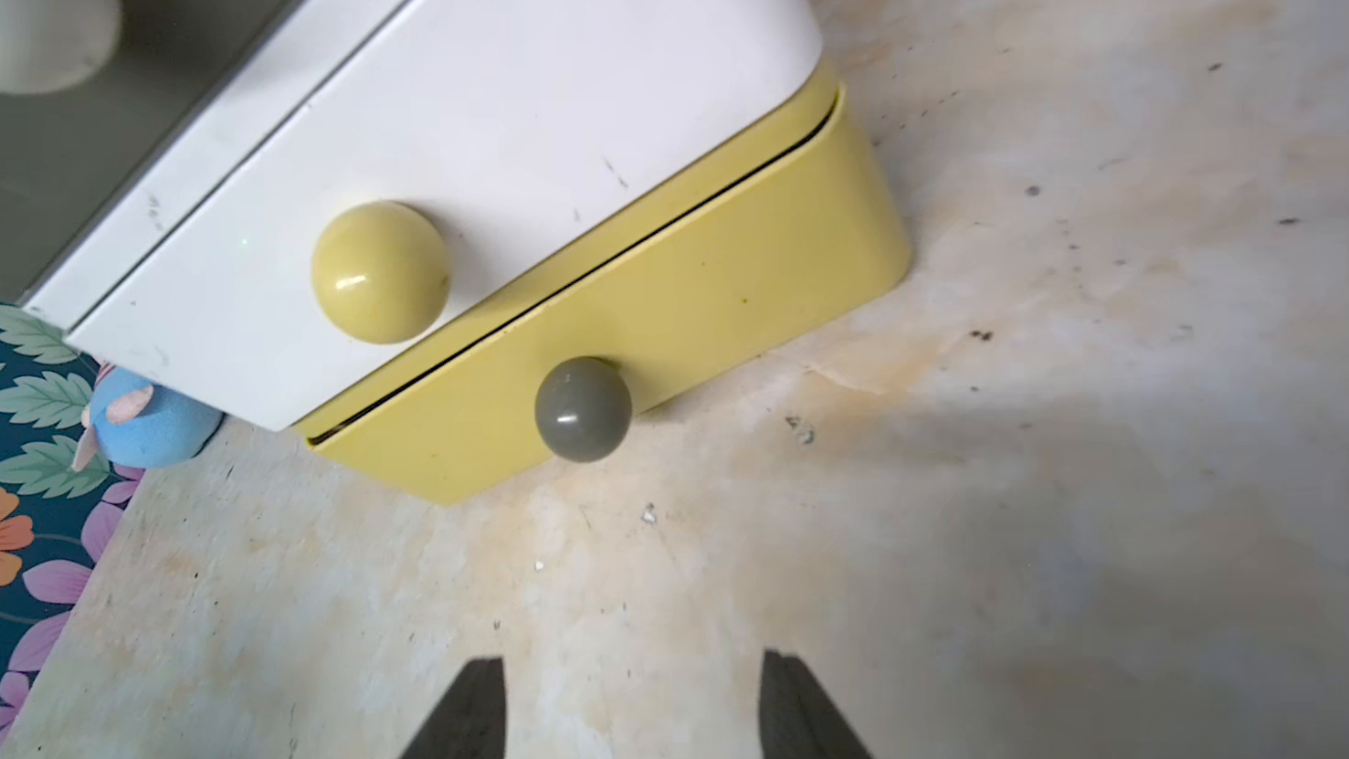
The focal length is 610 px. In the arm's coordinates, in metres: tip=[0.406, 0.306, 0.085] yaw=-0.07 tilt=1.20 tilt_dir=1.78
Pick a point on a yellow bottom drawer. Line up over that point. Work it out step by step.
Yellow bottom drawer: pixel (658, 300)
Going straight down, the gripper lands at: (798, 744)
Error right in the picture ≈ -0.002 m
Error up in the picture ≈ 0.090 m
Picture right, in the arm's axes = (cos(yaw), sin(yaw)) = (cos(-0.07), sin(-0.07)) = (0.998, -0.070)
Picture up, in the arm's axes = (-sin(yaw), cos(yaw)) = (0.070, 0.998)
Move = error right × picture right + error up × picture up = -0.002 × (0.998, -0.070) + 0.090 × (0.070, 0.998) = (0.004, 0.090) m
Target = tip + move = (0.406, 0.306) + (0.004, 0.090) = (0.410, 0.396) m
Length of the move = √(0.004² + 0.090²) = 0.090 m
Lined up before the move (within 0.02 m)? 0.090 ≥ 0.02, so no
